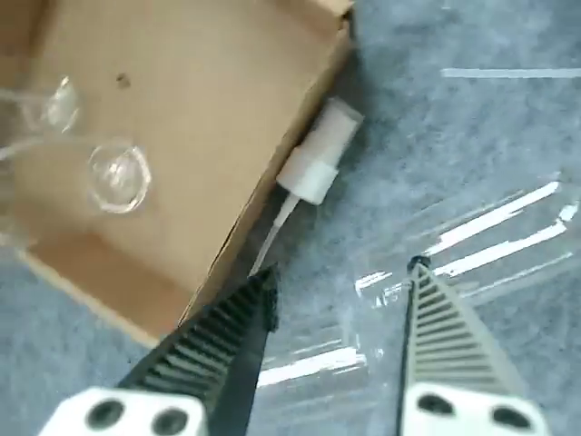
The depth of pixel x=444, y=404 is 74 mm.
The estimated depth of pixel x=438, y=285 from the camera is 112 mm.
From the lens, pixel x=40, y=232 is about 200 mm away.
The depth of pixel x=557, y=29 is 158 mm.
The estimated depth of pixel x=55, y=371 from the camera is 253 mm.
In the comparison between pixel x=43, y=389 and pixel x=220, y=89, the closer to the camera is pixel x=220, y=89.
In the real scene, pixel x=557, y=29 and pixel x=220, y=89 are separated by 142 mm, point to point.
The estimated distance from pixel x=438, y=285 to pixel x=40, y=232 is 185 mm.
